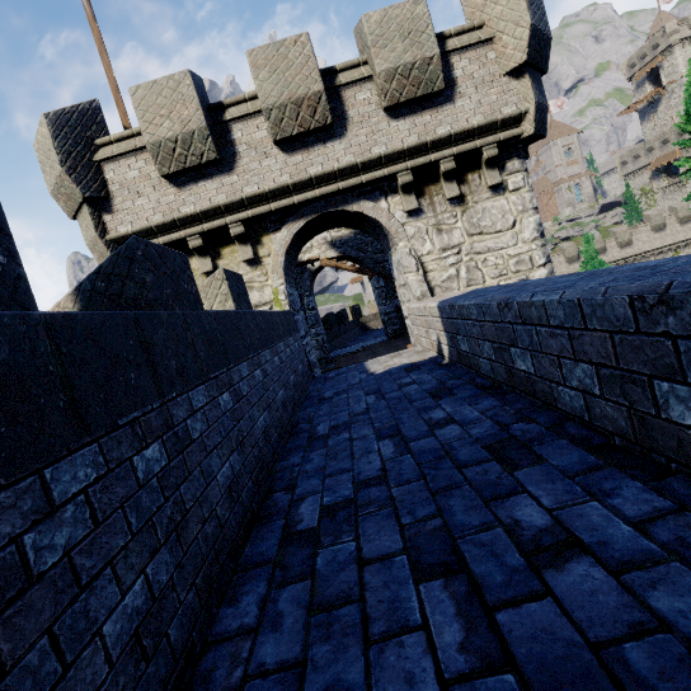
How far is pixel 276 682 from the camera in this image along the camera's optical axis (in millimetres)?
1649

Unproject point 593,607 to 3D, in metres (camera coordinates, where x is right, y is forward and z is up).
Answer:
(0.95, 1.58, -1.00)

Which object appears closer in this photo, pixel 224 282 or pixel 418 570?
pixel 418 570

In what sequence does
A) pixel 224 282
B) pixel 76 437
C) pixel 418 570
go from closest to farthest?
pixel 76 437 < pixel 418 570 < pixel 224 282

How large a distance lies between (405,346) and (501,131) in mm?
6628

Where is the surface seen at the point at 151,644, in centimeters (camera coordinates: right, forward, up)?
(-79, 167, -122)

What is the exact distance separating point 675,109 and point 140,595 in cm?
9162

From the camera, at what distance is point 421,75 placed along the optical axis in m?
8.49

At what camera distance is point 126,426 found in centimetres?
192

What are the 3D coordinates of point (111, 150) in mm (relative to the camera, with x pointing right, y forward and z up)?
(-5179, 8884, 4309)

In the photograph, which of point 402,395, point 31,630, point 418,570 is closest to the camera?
point 31,630

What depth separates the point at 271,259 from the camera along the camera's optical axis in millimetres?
9589

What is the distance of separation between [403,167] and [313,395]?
18.1 ft

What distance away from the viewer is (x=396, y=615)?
181 cm

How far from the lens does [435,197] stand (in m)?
9.55

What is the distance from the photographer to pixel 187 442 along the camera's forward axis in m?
2.48

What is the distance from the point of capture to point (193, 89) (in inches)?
328

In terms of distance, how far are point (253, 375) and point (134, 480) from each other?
2.62m

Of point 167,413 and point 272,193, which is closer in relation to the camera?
point 167,413

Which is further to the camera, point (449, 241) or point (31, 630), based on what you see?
point (449, 241)

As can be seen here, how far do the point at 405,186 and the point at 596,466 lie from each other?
8041mm

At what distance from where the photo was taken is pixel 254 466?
11.8 ft

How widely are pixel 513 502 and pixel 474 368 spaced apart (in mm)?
3295
